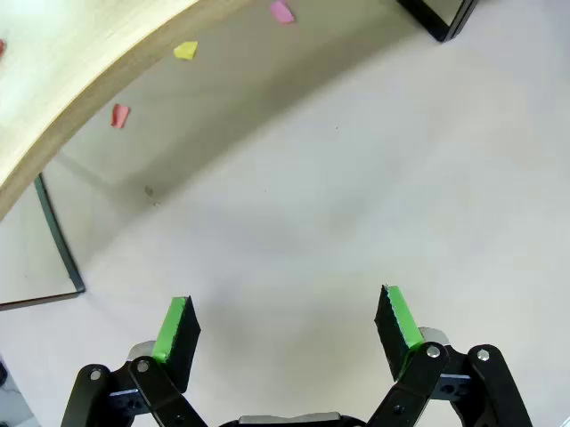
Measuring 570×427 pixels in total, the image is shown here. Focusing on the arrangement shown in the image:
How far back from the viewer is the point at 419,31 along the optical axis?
235mm

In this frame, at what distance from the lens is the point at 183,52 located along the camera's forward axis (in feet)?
0.84

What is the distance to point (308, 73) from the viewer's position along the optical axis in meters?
0.24

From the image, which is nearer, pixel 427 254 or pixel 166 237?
pixel 427 254

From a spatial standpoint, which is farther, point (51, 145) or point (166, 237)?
point (166, 237)

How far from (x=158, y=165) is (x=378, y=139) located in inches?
7.00

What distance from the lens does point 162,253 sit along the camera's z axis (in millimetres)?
245

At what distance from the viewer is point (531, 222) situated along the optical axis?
21.5 centimetres

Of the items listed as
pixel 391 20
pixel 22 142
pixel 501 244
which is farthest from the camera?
pixel 391 20

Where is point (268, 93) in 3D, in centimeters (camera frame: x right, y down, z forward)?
(-1.4, -10.0, 24.5)

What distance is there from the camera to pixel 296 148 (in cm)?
23.9

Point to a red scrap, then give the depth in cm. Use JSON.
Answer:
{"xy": [120, 115], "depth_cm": 25.9}

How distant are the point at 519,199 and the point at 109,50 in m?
0.29

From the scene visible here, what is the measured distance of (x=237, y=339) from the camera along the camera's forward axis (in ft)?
0.77

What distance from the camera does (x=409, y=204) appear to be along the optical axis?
0.748 ft

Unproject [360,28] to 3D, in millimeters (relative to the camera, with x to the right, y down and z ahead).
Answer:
(64, -164, 241)

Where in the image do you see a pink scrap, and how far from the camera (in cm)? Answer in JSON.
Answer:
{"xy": [282, 12], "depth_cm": 24.9}

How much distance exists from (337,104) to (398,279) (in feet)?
0.46

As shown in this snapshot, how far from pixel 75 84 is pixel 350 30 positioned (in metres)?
0.23

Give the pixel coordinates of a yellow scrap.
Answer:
(184, 51)
